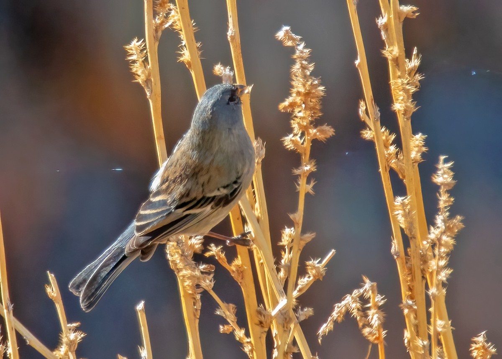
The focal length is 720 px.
Lengthwise, the perched bird near (183, 190) comes in at around 15.4 cm.
Side to side, the width of the dry seed head near (357, 312) is about 3.3 cm.
Tip to tip, the fluffy seed cluster near (303, 103) measures about 7.3 cm.
The estimated width of the perched bird near (183, 190) is 5.2 cm.
Of the perched bird near (183, 190) and the dry seed head near (357, 312), the one sitting further away is the perched bird.
